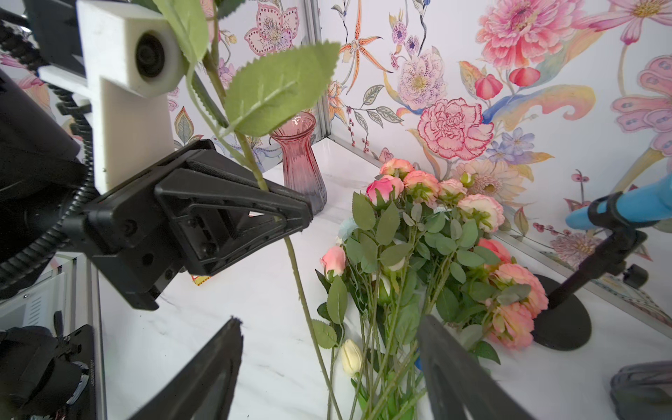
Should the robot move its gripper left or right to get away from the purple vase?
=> right
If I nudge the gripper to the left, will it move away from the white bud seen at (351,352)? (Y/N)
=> Y
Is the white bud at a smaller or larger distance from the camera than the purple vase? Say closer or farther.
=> closer
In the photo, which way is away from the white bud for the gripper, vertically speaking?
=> up
